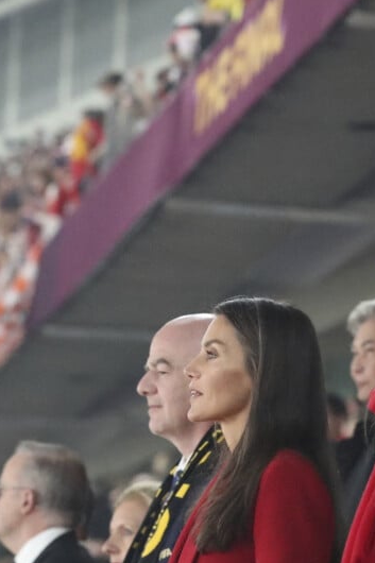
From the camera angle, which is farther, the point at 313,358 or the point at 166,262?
the point at 166,262

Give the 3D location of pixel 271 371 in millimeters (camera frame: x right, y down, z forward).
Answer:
(159, 170, 6685)

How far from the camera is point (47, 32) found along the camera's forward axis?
49858 millimetres

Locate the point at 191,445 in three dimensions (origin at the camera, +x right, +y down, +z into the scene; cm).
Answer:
(1, 37, 787)

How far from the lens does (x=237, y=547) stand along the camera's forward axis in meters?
6.54

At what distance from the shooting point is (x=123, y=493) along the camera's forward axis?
31.5ft

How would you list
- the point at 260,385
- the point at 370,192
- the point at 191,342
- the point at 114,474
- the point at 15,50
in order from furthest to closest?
the point at 15,50
the point at 114,474
the point at 370,192
the point at 191,342
the point at 260,385

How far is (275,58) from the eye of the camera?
15614 millimetres

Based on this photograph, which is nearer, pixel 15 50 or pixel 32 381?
pixel 32 381

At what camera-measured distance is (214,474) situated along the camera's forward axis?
7.10m

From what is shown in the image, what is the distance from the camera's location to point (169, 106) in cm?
2015

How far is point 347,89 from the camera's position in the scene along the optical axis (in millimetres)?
15672

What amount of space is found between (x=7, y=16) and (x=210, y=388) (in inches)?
1796

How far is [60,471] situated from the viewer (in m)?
9.49

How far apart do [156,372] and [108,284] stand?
15791mm

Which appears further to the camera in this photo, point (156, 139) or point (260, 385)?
point (156, 139)

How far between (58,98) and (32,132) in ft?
2.11

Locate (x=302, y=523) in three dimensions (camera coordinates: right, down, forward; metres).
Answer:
(0.21, 0.44, 6.41)

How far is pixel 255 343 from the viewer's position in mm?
6752

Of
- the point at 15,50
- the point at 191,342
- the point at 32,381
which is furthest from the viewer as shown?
the point at 15,50

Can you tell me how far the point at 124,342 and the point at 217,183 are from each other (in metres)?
8.10

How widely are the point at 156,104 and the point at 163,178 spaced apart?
11.6 feet

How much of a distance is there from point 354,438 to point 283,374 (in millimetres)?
1698
